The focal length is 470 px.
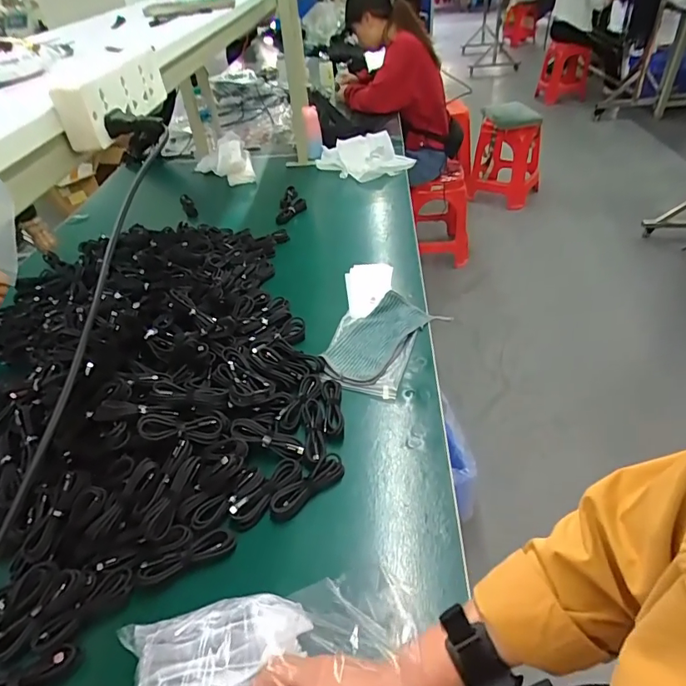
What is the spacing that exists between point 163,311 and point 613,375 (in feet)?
6.50

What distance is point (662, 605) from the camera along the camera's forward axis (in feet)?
0.80

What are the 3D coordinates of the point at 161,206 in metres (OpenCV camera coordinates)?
(-0.635, -0.480, 1.634)

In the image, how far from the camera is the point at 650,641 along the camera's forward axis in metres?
0.24

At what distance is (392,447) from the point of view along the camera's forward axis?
26.81 inches

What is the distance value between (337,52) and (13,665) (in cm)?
223.0

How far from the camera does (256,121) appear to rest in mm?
1825

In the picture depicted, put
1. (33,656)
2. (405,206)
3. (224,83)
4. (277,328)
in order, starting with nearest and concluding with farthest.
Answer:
(33,656), (277,328), (405,206), (224,83)

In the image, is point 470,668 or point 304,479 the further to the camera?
point 304,479

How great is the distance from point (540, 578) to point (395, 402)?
396mm

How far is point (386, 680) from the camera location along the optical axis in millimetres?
368

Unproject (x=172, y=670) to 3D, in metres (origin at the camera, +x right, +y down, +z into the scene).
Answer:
(-0.159, 0.305, 0.434)

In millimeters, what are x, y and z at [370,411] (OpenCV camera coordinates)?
(44, 108, 735)

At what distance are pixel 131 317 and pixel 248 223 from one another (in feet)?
2.29

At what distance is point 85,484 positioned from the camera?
0.59 metres

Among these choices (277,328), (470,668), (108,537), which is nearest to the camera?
(470,668)

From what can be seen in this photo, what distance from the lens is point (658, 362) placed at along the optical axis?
2.14 metres

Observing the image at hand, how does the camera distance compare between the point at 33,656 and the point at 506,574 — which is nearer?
the point at 506,574

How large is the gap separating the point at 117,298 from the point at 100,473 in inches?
15.63

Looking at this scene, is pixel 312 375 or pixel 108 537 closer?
pixel 108 537

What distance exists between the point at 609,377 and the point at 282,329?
176.5cm

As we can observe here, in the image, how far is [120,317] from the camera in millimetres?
764

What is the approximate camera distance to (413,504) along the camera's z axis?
2.005 feet
